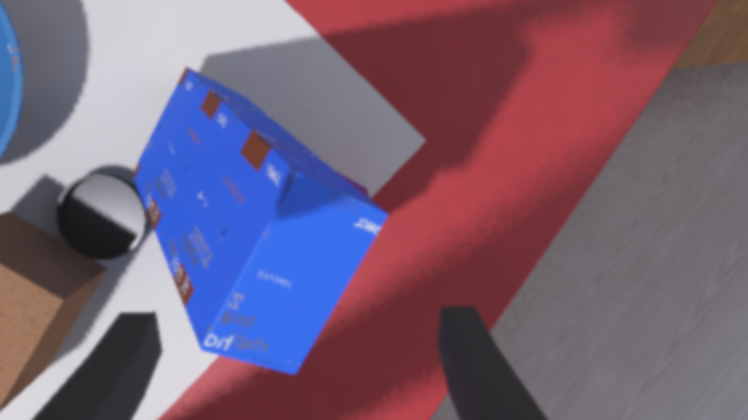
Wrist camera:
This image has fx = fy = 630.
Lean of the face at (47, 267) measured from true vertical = 0 deg
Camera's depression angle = 80 deg
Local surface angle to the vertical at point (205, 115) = 27 deg
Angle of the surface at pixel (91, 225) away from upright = 90 deg
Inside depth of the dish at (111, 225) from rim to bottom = 1 cm
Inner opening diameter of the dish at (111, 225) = 5 cm
